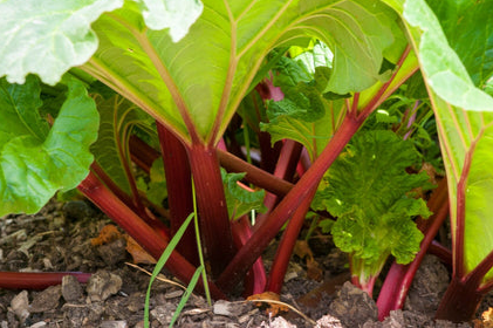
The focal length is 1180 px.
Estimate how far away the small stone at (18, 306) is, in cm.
106.3
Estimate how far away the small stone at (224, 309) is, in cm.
102.0
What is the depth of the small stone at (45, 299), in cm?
106.0
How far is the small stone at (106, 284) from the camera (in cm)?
106.4
